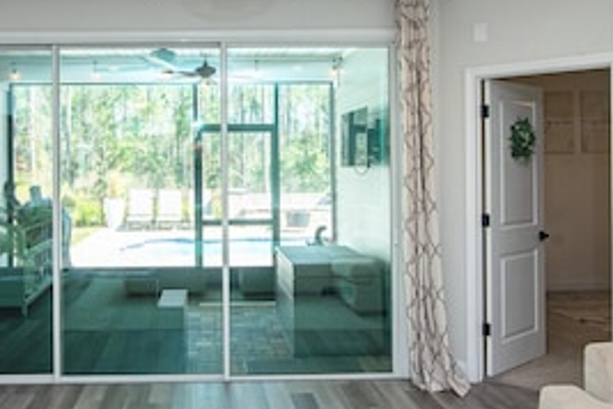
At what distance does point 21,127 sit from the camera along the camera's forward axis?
404 cm

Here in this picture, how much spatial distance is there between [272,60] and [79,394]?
2658mm

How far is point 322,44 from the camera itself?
14.3 feet

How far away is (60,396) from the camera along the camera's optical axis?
391 centimetres

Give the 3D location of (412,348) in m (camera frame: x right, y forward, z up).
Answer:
(0.67, 4.35, -0.96)

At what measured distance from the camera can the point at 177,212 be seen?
4313 mm

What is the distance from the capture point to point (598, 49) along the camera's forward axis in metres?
3.98

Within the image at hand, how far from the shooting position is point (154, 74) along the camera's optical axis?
4.20 metres

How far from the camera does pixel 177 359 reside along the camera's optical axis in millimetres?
4343

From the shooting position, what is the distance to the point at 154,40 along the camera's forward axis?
4.12 m

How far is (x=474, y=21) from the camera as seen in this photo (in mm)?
4326

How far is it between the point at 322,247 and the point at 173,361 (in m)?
1.35

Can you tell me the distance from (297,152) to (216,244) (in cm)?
88

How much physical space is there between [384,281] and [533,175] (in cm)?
145

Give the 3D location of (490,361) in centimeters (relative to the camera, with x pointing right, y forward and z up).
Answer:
(122, 455, -107)

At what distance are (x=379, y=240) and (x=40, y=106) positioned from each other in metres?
2.63

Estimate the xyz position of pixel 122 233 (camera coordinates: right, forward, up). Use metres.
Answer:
(-1.35, 4.25, -0.20)

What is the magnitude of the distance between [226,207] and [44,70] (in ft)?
5.34
